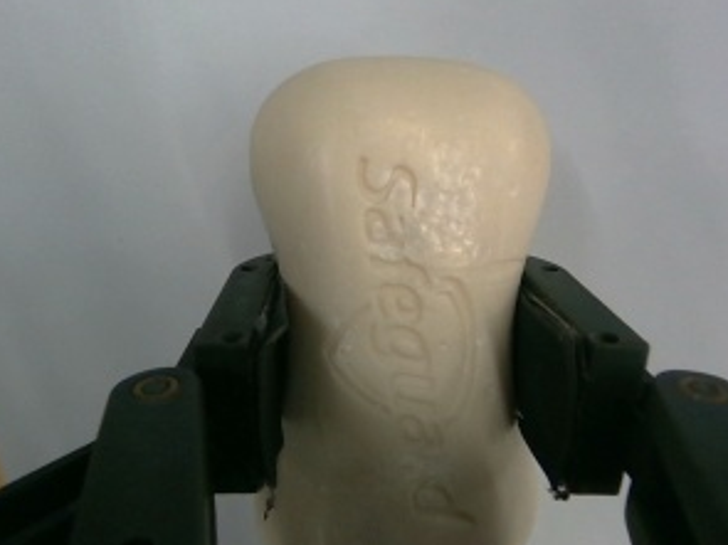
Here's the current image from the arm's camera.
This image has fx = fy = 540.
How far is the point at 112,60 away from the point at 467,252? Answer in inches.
4.1 in
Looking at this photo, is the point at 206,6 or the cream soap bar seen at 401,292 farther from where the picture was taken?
The point at 206,6
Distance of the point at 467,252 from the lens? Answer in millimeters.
81 mm
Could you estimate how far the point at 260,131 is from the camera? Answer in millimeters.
84 mm
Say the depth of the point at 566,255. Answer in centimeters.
14.5 cm
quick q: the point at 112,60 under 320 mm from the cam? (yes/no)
Yes
